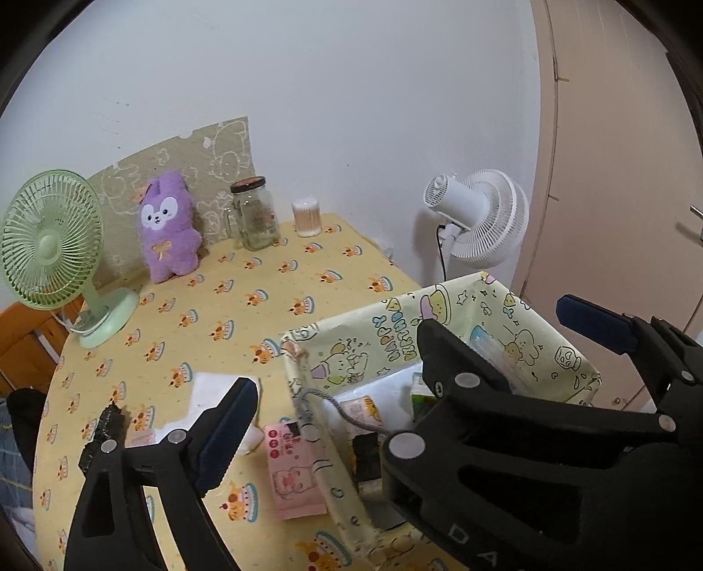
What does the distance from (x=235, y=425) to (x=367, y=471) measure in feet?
0.322

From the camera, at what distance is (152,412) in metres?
0.234

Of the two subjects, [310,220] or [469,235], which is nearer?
[310,220]

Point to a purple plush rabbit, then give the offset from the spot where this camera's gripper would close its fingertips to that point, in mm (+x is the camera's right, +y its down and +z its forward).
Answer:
(169, 229), offset (-357, -186, 290)

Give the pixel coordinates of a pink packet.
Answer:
[292, 466]

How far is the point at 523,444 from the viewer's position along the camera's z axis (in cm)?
5.1

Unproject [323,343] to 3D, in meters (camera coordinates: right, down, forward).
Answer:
(-0.023, 0.027, 0.197)

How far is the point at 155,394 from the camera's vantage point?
10.02 inches

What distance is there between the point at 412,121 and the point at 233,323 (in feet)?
2.174

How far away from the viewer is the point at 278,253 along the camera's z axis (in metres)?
0.497

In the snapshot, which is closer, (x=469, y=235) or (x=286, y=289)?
(x=286, y=289)

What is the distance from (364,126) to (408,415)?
2.091 ft

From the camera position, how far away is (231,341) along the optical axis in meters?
0.322

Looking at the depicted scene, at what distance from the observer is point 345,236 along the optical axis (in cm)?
53.1

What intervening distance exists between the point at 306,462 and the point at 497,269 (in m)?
1.170

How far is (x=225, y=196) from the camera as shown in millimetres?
527

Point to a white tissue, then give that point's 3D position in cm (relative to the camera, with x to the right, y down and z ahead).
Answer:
(211,395), at (-13.5, 8.4, 22.1)

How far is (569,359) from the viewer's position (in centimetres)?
15.5

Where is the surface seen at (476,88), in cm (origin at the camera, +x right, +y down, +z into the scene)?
(38.9, -69.2, 58.1)

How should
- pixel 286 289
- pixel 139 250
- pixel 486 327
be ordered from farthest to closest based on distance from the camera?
pixel 139 250, pixel 286 289, pixel 486 327
